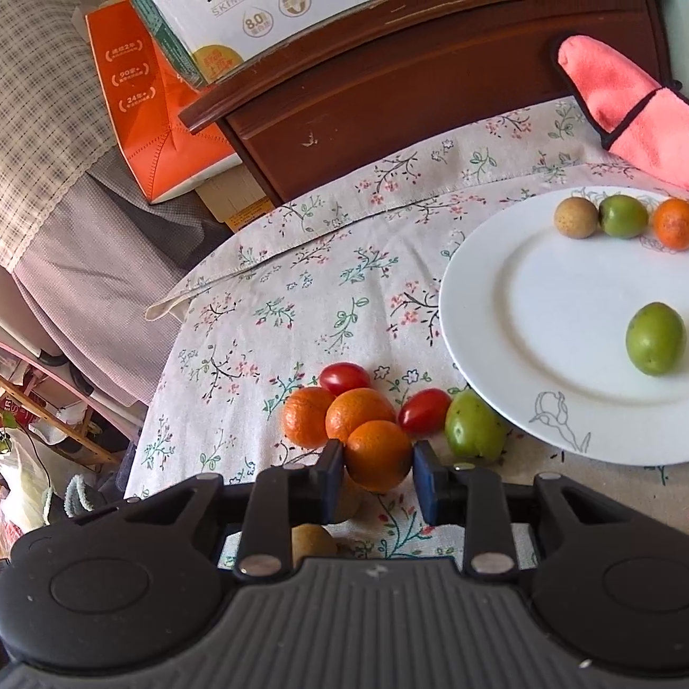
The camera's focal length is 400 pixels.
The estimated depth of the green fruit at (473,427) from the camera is 158mm.
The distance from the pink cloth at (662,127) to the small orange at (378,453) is 334mm.
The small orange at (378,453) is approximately 24mm in width.
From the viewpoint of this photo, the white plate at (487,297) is 210mm away.
